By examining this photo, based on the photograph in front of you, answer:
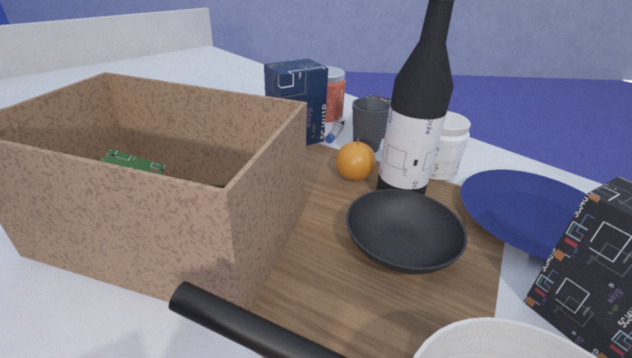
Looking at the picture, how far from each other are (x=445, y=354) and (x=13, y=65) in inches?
48.09

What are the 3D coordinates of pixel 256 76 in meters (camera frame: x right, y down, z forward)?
(-0.180, -0.308, 1.040)

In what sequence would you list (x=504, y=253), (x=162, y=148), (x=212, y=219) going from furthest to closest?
(x=162, y=148) > (x=504, y=253) > (x=212, y=219)

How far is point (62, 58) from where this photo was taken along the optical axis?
1.011m

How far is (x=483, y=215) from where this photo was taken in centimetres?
50.6

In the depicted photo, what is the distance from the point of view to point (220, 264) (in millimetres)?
314

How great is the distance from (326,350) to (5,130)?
41.0 cm

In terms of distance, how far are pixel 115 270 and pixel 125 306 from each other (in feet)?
0.132

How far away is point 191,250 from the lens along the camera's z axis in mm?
315

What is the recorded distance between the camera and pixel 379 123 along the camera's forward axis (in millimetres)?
633

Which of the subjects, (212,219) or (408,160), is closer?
(212,219)

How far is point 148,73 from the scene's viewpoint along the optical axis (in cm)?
102.3

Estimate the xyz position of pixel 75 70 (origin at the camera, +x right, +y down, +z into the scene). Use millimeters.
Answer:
(-708, -319, 1019)

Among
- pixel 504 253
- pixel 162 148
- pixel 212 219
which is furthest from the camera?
pixel 162 148

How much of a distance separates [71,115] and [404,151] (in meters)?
0.441

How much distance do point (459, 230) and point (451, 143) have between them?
0.169 metres

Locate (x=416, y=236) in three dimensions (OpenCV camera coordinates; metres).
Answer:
(0.139, 0.079, 0.476)

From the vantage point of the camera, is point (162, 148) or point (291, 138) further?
point (162, 148)

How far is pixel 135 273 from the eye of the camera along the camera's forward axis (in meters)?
0.366

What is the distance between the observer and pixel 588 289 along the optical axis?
1.094 ft

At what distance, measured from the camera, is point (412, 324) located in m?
0.367

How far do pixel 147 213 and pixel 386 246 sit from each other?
0.957ft
